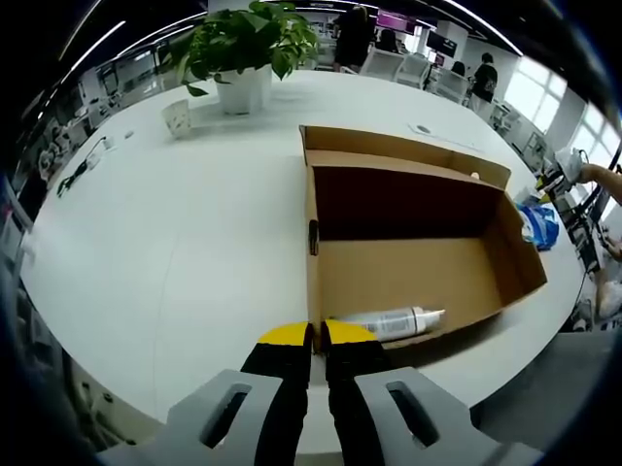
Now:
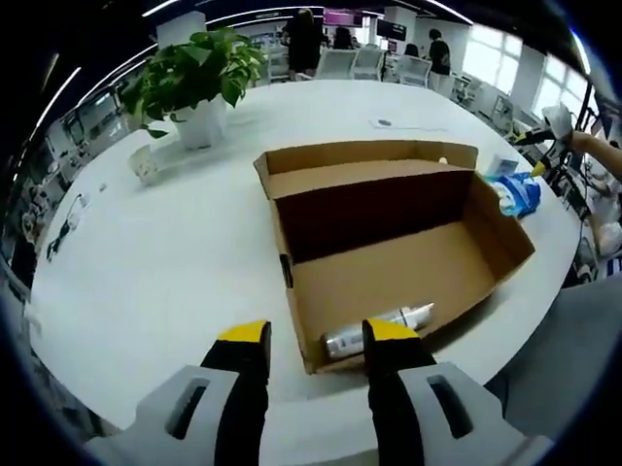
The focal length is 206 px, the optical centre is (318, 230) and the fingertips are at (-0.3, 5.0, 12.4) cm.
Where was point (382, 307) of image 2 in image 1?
[396, 301]
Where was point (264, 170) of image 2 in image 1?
[304, 141]
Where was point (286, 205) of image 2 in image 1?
[322, 176]
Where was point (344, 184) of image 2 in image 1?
[382, 169]
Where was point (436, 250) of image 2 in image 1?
[454, 260]
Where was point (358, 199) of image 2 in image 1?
[394, 188]
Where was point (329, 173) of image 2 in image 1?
[367, 159]
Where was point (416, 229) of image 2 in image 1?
[439, 235]
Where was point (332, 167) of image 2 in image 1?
[370, 156]
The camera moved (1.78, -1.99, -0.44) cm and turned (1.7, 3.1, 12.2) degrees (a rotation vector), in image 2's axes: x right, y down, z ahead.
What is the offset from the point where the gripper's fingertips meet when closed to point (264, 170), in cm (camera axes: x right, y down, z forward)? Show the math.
Same point in image 1: (304, 141)
Lens distortion: too large to triangulate
Depth ≈ 23.6 cm
Right of the camera ≈ -6.5 cm
Down from the camera ≈ -7.3 cm
From the fingertips = (right, down, depth) - fingertips = (-6.5, -7.3, 23.6) - (-0.3, 5.0, 12.4) = (-6.2, -12.3, 11.2) cm
If I closed now, would that point be between the fingertips? no
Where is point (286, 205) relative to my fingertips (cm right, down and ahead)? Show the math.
Same point in image 1: (322, 176)
Lens distortion: small
Corrected for the turn = (322, 176) rotated by (-1.7, -3.1, -12.2) degrees = (300, 184)
Disparity in y = 184 - 205 = -21 px
Pixels from centre = 184 - 230 = -46 px
Depth = (focal length * move down - pixels from centre * move ahead) / disparity = (206 * (-1.99) - (-46) * (-0.44)) / (-21) = (-409.94 - 20.24) / (-21) = -430.18 / (-21) = 20.5 cm
Right of the camera = (x - centre x) * depth / focal length = (286 - 318) * 20.5 / 206 = -3.2 cm
Down from the camera = (y - centre y) * depth / focal length = (205 - 230) * 20.5 / 206 = -2.5 cm
From the fingertips = (right, down, depth) - fingertips = (-3.2, -2.5, 20.5) - (-0.3, 5.0, 12.4) = (-2.9, -7.5, 8.1) cm
If I closed now, would that point be between the fingertips? no
